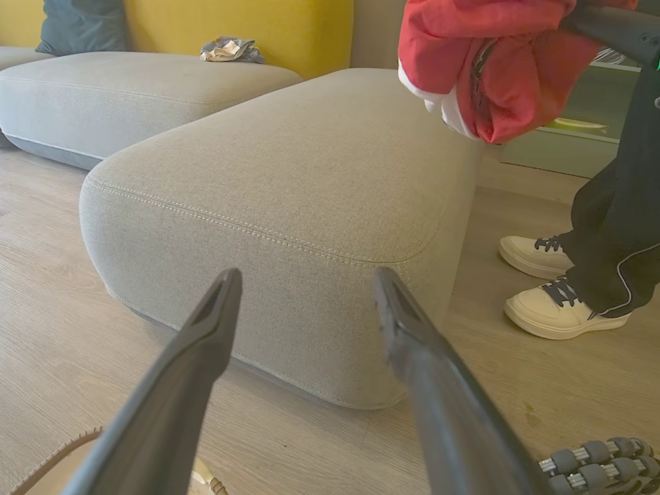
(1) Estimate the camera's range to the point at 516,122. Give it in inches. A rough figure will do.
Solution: 9 in
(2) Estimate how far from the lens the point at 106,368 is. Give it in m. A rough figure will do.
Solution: 0.61 m
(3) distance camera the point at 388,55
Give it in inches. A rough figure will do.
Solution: 54 in
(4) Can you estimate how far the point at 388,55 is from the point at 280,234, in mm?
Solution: 1292 mm
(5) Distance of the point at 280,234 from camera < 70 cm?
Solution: yes
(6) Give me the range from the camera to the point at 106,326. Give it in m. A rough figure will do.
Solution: 0.68 m
